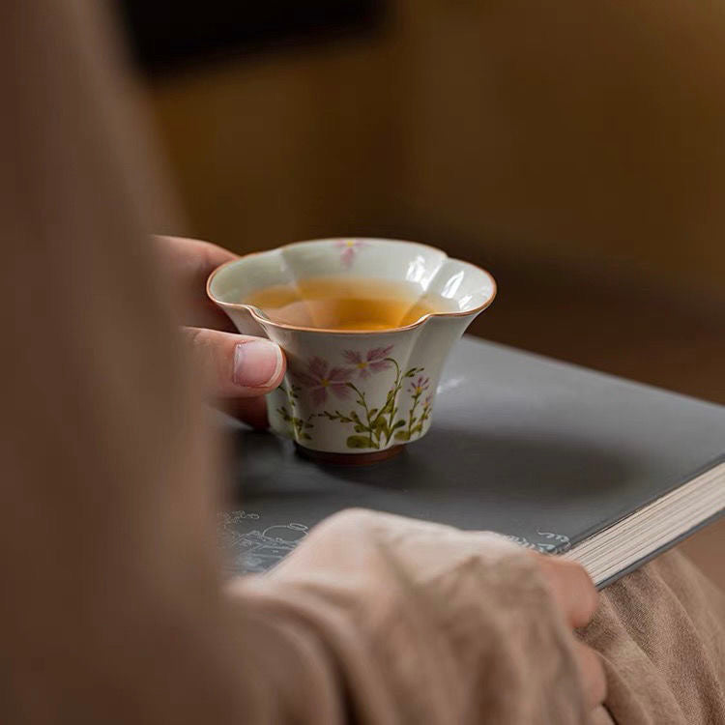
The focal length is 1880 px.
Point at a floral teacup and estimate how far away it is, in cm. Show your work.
Pixel: (356, 364)
Endpoints: (240, 332), (462, 333)
Size in the image = sqrt((462 - 240)^2 + (333 - 332)^2) = 222 px
Actual size: about 5.9 cm
Depth = focal length * actual size / size in the image = 1880 * 5.9 / 222 = 50.0 cm
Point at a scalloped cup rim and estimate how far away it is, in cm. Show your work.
Pixel: (348, 333)
Endpoints: (206, 289), (496, 292)
Size in the image = sqrt((496 - 206)^2 + (292 - 289)^2) = 290 px
Actual size: about 7.6 cm
Depth = focal length * actual size / size in the image = 1880 * 7.6 / 290 = 49.3 cm
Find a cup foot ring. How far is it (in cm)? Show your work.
Pixel: (349, 456)
Endpoints: (297, 451), (397, 454)
Size in the image = sqrt((397 - 297)^2 + (454 - 451)^2) = 100 px
Actual size: about 2.7 cm
Depth = focal length * actual size / size in the image = 1880 * 2.7 / 100 = 50.8 cm
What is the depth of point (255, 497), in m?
0.489
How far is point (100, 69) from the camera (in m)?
0.311
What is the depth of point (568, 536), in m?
0.464
